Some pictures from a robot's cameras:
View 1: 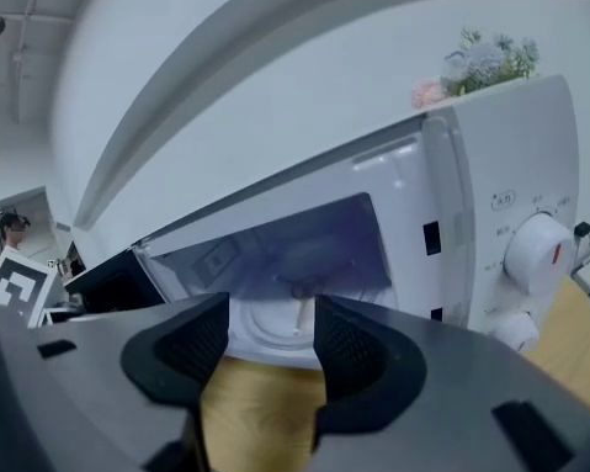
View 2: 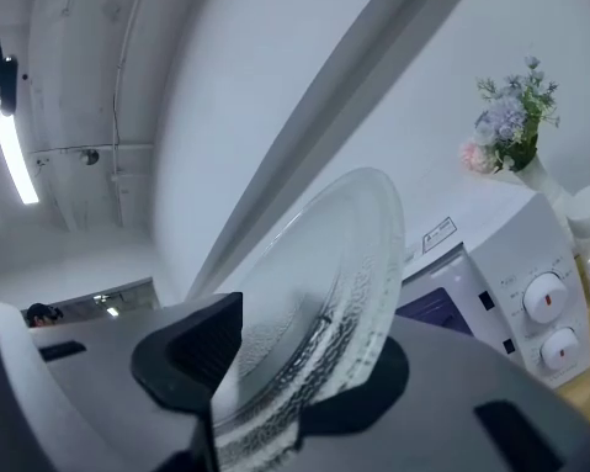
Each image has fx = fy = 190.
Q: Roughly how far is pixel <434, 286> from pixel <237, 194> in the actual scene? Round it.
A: 85 cm
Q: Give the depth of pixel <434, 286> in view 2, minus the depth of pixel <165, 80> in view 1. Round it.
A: -26 cm
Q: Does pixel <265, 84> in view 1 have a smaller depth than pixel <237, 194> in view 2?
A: yep
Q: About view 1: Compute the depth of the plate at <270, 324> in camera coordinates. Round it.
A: 28 cm
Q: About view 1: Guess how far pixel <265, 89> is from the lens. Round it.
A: 49 cm
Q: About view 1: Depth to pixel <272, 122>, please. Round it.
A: 53 cm
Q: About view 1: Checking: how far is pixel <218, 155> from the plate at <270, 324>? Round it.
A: 63 cm
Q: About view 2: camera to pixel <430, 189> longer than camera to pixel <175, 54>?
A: nope
